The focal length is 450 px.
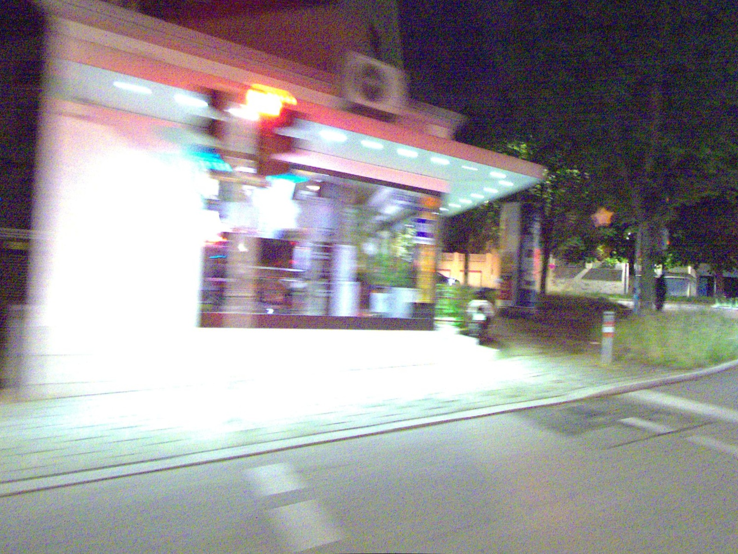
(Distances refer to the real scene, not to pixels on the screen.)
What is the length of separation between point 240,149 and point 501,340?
7.21 m

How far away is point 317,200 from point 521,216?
35.4 ft

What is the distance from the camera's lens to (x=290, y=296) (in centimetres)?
714

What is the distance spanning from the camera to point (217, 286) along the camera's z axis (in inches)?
289

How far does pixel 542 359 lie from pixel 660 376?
1.74m

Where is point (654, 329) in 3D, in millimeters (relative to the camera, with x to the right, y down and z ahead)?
(6067, 1080, 9374)

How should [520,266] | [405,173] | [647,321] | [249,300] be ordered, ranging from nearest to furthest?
[249,300] → [405,173] → [647,321] → [520,266]

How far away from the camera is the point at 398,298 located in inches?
290

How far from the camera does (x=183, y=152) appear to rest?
569cm

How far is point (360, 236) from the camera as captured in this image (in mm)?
8457

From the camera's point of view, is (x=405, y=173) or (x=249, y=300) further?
(x=405, y=173)

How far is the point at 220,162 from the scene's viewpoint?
4.40 m

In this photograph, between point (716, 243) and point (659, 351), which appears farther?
point (716, 243)

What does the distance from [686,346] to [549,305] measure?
1158 centimetres

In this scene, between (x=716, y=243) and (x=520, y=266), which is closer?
(x=520, y=266)

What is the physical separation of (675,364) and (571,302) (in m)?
12.8

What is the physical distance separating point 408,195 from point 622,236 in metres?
31.5

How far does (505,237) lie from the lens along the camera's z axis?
1600 centimetres

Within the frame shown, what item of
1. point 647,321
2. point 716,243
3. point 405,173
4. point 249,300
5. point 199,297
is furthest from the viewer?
point 716,243

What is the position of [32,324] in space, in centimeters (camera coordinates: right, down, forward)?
(-358, 48, 502)

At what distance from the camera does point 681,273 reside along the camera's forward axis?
41503 mm

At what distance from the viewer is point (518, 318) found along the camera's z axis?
14.4 metres

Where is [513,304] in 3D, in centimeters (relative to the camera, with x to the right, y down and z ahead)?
(505, 95, 1570)
